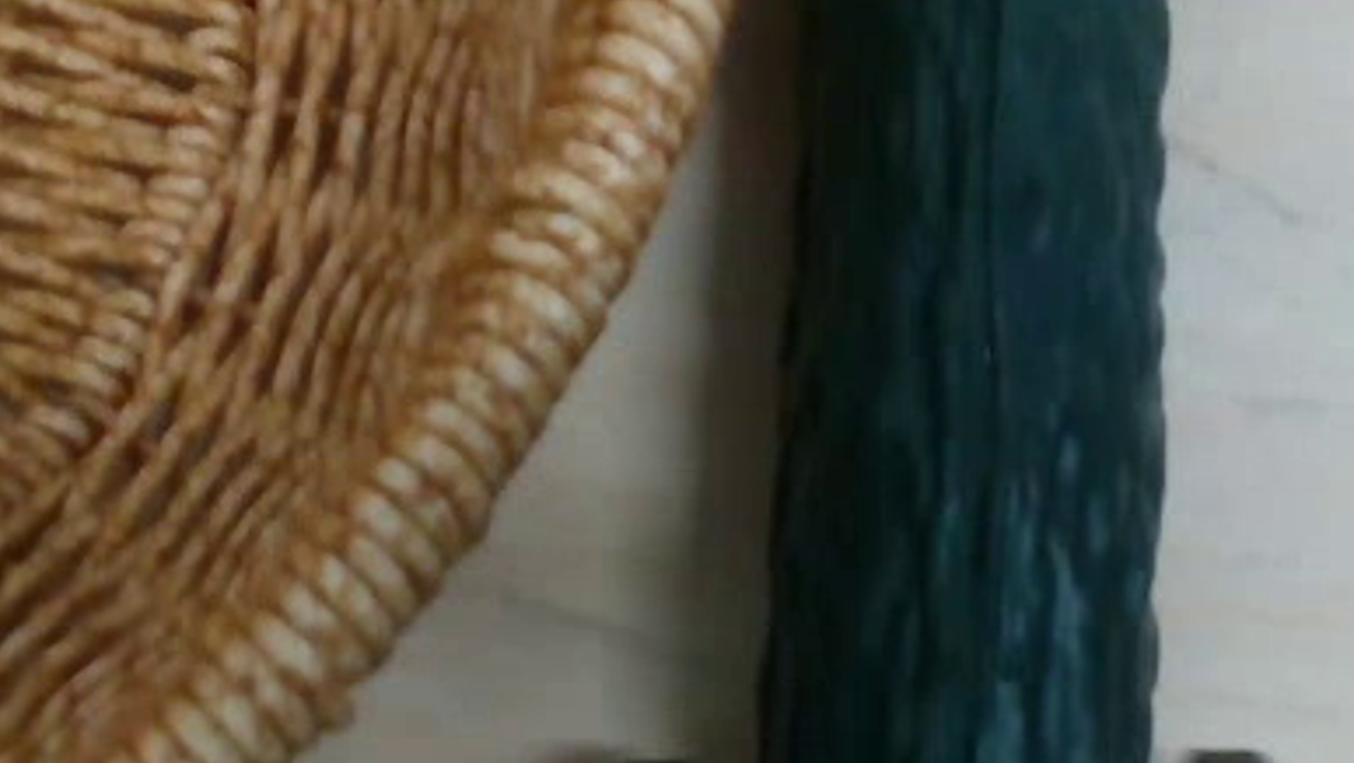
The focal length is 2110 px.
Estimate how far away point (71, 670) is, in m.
0.199
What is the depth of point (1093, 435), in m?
0.186
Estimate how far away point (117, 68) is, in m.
0.215
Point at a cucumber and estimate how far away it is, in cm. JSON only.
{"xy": [974, 491], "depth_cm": 18.4}
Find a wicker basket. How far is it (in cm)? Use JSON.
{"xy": [12, 453], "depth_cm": 20.7}
